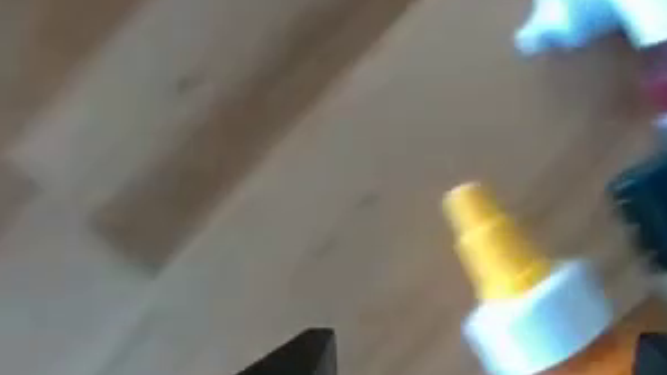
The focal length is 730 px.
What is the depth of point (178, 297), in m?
0.171
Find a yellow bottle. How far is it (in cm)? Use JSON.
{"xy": [551, 346], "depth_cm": 14.5}
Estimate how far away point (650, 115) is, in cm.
17.3
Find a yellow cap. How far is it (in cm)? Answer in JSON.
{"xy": [506, 266], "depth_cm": 15.0}
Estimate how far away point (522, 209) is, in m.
0.173
